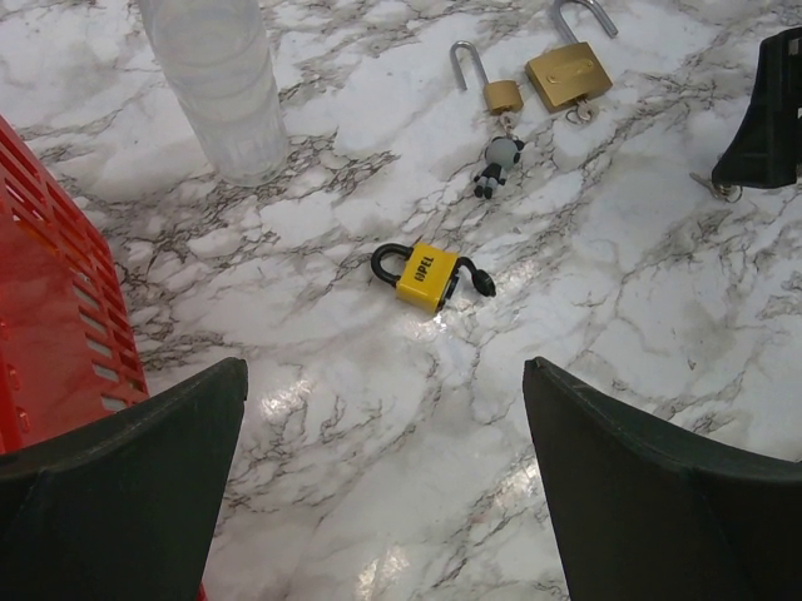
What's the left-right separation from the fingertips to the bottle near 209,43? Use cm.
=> 10 left
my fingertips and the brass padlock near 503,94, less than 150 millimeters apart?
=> Nope.
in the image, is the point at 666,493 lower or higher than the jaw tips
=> Lower.
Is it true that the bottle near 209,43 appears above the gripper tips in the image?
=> Yep.
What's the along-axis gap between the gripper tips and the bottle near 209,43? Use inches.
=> 7
